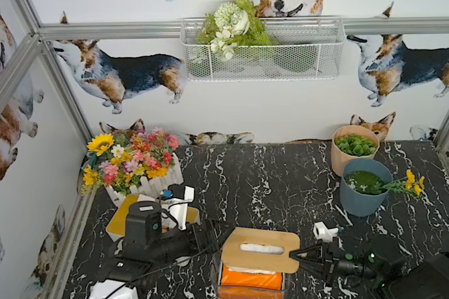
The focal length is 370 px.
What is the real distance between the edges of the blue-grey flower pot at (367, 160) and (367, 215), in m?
0.158
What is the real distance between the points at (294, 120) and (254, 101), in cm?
16.3
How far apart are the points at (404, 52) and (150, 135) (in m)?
0.745
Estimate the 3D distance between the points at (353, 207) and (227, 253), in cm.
39.7
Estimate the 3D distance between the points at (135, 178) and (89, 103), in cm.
32.8
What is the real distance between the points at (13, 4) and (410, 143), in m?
1.206
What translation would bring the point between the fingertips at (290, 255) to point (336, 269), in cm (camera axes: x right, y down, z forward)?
9.1, 2.0, -4.4
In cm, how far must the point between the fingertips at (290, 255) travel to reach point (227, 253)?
14.0
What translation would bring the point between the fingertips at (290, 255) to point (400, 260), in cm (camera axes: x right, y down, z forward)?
20.1, -1.4, -10.7
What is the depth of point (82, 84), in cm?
107.9
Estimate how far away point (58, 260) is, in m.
1.026
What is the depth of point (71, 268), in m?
0.967
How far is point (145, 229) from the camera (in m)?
0.617
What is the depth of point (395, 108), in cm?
117.1
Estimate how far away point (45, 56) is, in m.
0.969
